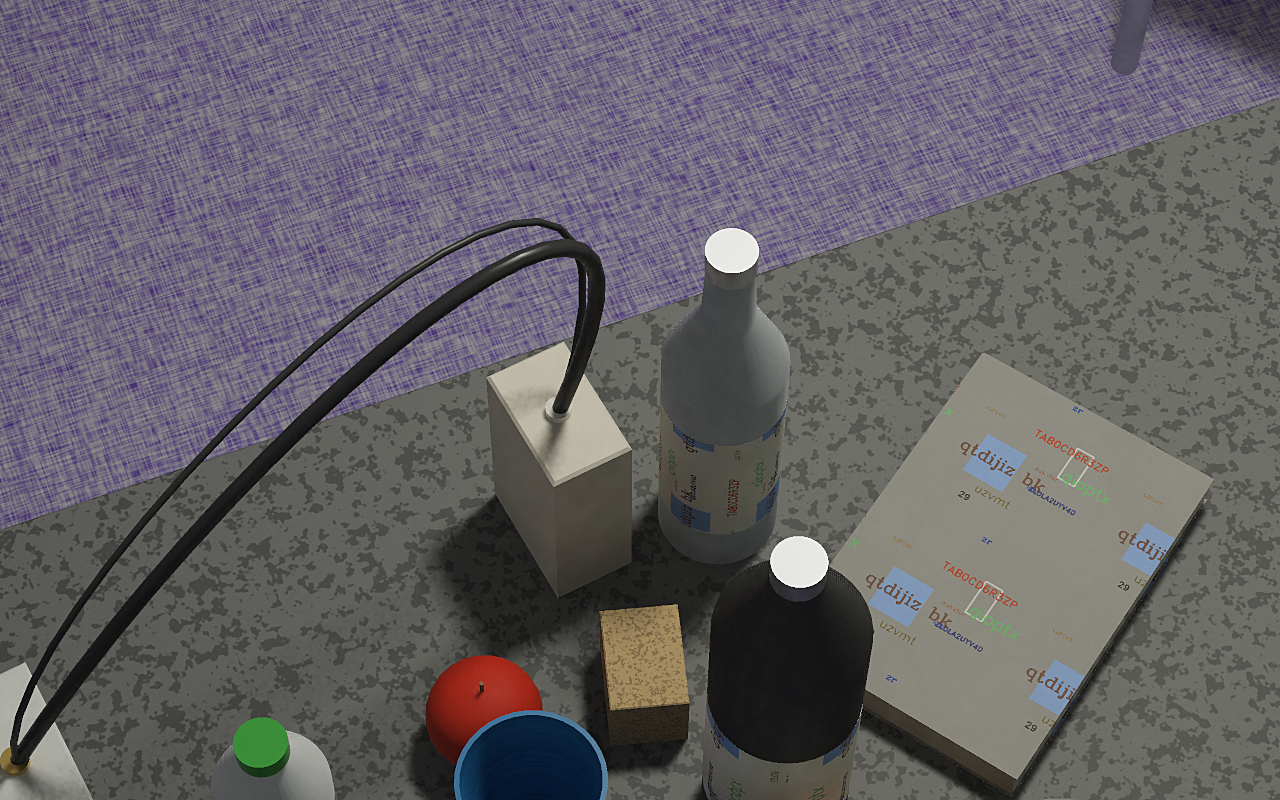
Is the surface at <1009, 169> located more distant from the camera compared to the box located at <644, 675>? Yes.
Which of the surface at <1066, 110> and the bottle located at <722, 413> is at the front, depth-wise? bottle located at <722, 413>
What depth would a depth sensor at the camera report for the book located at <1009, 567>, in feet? 6.1
